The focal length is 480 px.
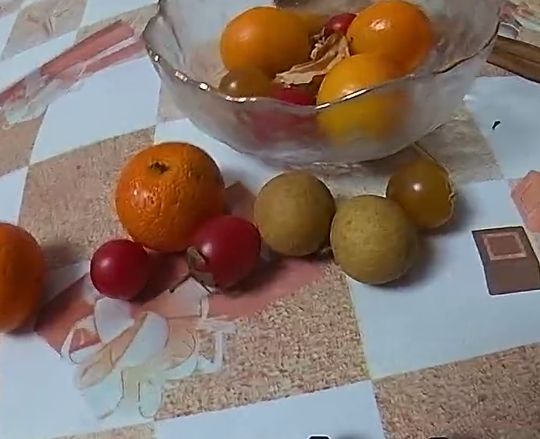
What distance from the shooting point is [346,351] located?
13.6 centimetres

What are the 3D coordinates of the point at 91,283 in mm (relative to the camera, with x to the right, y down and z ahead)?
(-66, 20, 167)

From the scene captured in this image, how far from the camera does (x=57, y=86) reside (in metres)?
0.25

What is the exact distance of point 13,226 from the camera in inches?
6.17

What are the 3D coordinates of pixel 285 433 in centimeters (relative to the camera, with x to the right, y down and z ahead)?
(0.3, 5.9, 12.5)

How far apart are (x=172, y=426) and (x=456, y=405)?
8.4 cm

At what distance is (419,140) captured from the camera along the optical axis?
180 mm

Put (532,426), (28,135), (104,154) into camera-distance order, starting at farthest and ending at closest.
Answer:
(28,135)
(104,154)
(532,426)

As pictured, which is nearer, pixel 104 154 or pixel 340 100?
pixel 340 100

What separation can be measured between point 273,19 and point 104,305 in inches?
4.99

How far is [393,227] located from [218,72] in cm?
11.2

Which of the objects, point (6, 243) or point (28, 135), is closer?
point (6, 243)

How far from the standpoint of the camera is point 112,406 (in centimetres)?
13.8

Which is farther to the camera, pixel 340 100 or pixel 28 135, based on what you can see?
pixel 28 135

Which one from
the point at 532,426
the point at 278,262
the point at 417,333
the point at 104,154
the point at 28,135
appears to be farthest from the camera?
the point at 28,135

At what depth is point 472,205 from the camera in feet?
0.52

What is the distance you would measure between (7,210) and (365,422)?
180mm

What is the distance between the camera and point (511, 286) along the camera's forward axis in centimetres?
13.9

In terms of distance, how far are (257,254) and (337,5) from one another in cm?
14.5

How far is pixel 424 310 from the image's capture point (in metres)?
0.14

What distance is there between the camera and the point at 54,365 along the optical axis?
15.0 cm

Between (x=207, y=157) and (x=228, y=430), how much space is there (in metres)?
0.09

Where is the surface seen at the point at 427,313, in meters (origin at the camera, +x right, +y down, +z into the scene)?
(0.048, 0.028, 0.138)
